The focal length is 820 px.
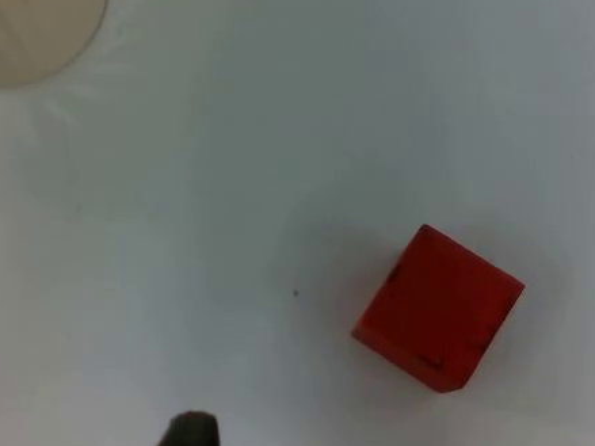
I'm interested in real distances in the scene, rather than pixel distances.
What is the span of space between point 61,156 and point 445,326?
0.207m

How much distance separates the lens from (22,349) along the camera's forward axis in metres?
0.385

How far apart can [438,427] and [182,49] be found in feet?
0.743

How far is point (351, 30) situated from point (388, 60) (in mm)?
25

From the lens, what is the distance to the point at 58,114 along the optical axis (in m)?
0.417

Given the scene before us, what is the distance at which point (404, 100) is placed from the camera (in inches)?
16.63

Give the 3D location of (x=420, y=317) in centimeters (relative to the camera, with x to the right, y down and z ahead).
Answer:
(5.0, 3.9, 33.9)

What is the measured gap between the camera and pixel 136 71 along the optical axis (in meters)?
0.424

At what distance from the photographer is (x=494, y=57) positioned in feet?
1.409

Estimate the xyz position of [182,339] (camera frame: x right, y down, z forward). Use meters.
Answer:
(-0.055, 0.055, 0.388)

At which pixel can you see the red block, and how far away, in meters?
[439, 305], 0.340 meters

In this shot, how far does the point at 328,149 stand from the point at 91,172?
0.391 ft

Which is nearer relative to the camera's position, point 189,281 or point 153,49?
point 189,281

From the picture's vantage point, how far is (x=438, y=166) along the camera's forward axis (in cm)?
41.4

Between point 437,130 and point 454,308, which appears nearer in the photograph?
point 454,308

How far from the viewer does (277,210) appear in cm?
40.6

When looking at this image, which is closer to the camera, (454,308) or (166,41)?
(454,308)

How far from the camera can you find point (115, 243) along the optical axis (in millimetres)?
400
